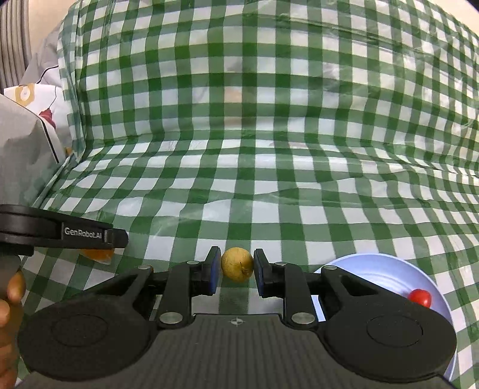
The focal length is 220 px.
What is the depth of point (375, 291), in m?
0.066
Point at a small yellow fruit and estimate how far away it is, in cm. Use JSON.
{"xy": [236, 261], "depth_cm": 13.0}
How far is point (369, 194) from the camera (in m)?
0.294
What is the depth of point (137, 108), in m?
0.392
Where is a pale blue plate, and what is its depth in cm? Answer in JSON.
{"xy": [385, 270], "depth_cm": 19.1}
